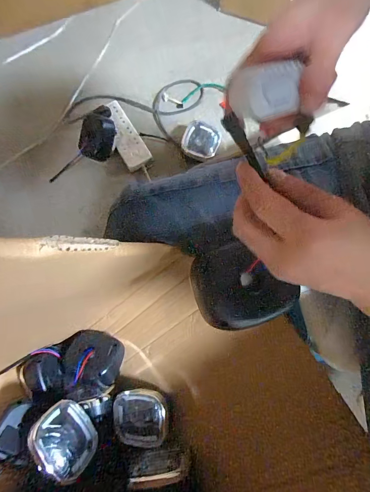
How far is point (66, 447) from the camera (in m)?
0.473
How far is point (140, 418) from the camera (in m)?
0.566
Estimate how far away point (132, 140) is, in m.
0.820
